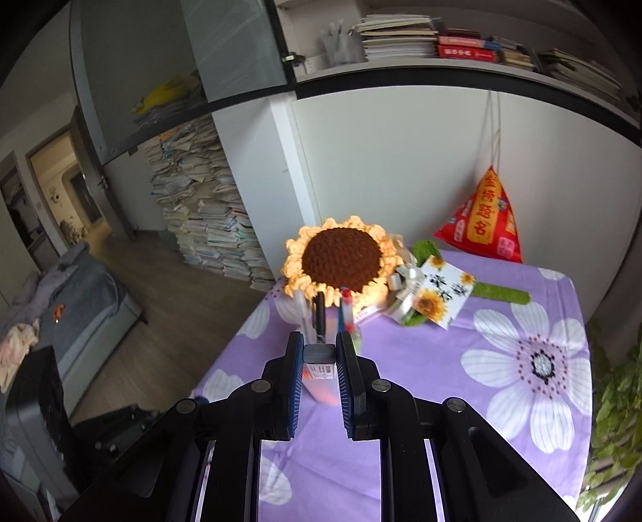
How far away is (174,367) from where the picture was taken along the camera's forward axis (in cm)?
97.7

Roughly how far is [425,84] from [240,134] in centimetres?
51.1

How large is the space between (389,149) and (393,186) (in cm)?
10.1

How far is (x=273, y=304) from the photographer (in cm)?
43.0

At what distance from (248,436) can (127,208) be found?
3.447 m

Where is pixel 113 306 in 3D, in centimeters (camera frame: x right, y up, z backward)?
(-113.5, -17.9, -101.1)

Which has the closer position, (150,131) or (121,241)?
(150,131)

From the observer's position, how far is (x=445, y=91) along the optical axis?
37.2 cm

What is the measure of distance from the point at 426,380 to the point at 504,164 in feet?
1.662

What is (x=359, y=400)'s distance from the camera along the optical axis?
0.244 ft

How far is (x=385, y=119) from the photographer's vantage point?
0.484m

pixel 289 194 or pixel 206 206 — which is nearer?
pixel 289 194

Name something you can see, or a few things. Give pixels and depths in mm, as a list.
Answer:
- pens (321, 313): 249 mm
- green strip (501, 292): 312 mm
- flower card (441, 297): 328 mm

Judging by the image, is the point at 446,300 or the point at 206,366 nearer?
the point at 446,300

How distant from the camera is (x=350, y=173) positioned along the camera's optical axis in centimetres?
63.2

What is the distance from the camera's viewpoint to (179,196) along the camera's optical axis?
3.714ft

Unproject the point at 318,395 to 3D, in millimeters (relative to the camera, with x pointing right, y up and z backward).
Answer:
(0, -137, -257)

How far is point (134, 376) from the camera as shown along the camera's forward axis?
0.955 meters
